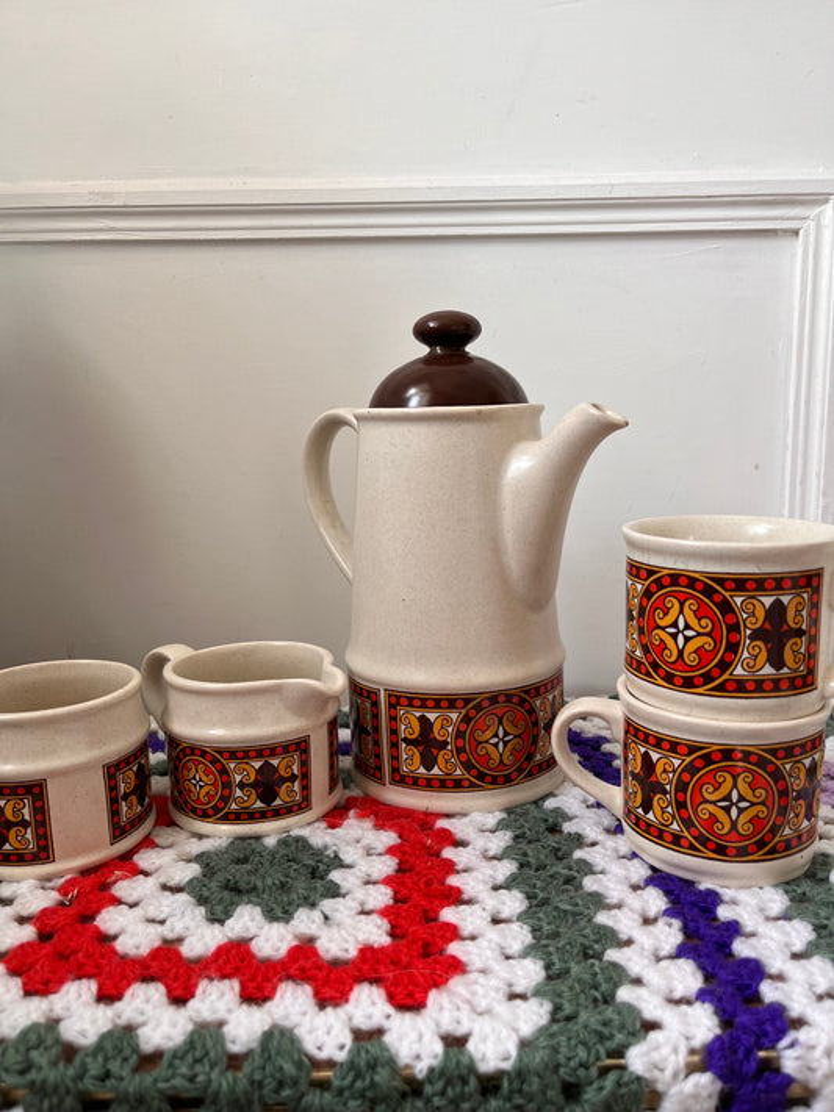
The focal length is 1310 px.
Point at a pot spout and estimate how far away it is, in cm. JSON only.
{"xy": [546, 498], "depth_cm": 58.6}
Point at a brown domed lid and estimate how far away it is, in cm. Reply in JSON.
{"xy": [446, 369], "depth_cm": 59.6}
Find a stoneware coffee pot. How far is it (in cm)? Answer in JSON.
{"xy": [454, 574], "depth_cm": 59.1}
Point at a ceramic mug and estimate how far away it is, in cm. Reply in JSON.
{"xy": [709, 789], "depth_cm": 52.6}
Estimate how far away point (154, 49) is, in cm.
72.4
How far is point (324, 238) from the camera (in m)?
0.736
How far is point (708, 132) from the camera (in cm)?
73.2
